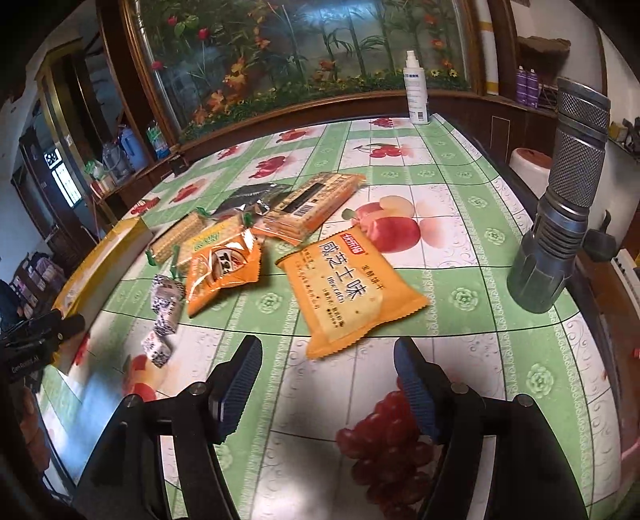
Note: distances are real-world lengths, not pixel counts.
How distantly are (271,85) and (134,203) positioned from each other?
4.184ft

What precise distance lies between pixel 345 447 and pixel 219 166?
1.967 ft

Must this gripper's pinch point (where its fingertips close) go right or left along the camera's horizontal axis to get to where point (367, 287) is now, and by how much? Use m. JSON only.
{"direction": "right", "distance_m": 0.025}

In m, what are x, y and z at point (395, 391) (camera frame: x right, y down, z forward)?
(0.040, 0.067, 0.128)

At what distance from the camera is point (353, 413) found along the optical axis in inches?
4.91

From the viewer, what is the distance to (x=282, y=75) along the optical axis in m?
0.963

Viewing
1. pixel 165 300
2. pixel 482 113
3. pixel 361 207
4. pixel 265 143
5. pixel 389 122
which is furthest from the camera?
pixel 482 113

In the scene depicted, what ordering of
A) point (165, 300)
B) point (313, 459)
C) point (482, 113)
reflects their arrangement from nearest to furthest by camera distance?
1. point (313, 459)
2. point (165, 300)
3. point (482, 113)

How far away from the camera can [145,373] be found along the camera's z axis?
0.167m

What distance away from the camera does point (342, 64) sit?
0.897m

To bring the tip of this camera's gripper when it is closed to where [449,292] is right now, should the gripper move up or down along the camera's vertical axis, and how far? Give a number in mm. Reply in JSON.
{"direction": "up", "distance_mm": 25}

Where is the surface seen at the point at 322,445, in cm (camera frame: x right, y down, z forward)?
(-0.2, 9.5, 11.5)

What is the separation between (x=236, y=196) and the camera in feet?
0.952

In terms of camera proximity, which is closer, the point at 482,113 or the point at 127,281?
the point at 127,281

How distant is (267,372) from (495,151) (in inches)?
56.48

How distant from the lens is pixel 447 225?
0.209 metres

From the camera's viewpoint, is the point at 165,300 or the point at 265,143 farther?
the point at 265,143

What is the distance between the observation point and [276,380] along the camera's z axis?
0.487 feet

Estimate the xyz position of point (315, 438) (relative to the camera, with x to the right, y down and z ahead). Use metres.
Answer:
(-0.006, 0.093, 0.118)

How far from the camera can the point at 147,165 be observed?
1.269 m

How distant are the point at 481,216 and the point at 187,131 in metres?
1.665

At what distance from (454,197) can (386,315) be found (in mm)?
178

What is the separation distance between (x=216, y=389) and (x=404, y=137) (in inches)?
18.38

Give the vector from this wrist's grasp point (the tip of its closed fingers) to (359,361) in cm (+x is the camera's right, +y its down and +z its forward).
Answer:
(1.9, 1.7, 1.7)

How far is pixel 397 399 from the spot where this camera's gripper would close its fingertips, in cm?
5.3

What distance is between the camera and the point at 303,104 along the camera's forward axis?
1.030 metres

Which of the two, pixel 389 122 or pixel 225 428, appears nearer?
pixel 225 428
